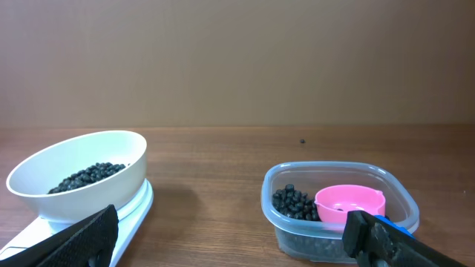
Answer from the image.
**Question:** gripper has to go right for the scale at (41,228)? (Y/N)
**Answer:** N

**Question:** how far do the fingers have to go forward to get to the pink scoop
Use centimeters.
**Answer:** 17.0 centimeters

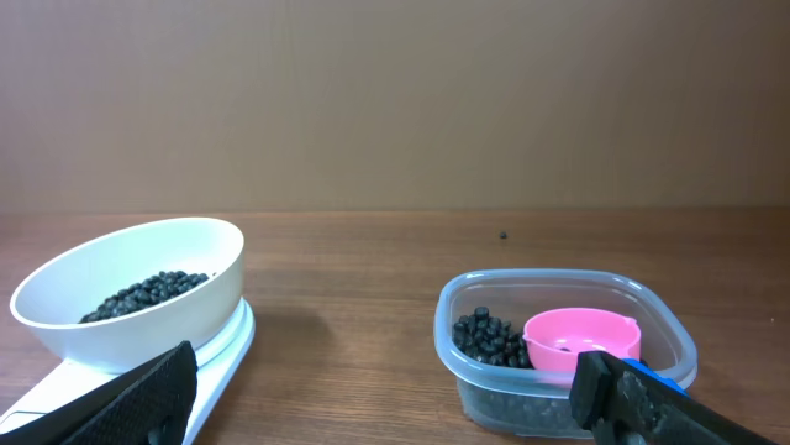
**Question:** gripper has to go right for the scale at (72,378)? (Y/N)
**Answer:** N

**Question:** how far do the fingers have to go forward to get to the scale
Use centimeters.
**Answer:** 16.7 centimeters

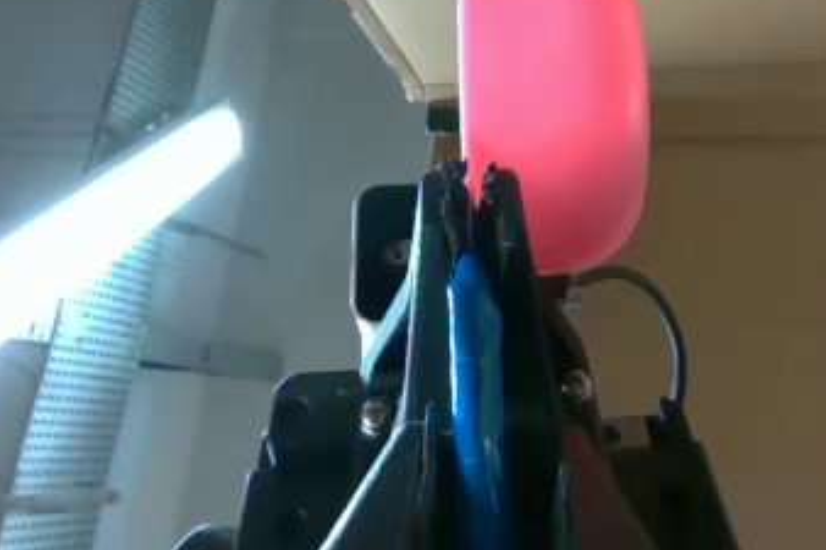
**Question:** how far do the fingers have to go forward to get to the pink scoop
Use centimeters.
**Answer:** 5.1 centimeters

